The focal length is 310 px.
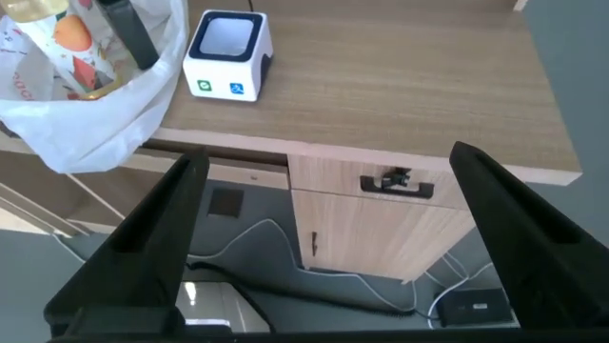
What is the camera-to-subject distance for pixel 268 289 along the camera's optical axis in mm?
978

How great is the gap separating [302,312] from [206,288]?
0.311 metres

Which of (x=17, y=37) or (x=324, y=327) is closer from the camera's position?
(x=17, y=37)

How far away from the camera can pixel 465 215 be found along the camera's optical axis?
0.478 m

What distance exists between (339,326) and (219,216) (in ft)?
1.782

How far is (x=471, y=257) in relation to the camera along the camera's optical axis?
1078mm

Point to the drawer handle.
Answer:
[397, 181]

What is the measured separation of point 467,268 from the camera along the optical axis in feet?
3.489

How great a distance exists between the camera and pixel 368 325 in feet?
3.137

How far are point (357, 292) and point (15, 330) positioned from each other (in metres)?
1.031

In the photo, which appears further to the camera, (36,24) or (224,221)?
(224,221)

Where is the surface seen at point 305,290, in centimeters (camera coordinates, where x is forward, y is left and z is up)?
(98.0, -0.8, -37.8)

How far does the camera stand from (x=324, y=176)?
17.22 inches

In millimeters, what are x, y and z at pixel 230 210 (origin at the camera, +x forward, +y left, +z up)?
(1125, 264, -143)

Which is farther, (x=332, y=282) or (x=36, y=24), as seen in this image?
(x=332, y=282)

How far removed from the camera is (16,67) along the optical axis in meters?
0.369

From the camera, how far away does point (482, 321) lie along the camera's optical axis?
977 millimetres

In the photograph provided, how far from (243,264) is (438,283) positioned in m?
0.649
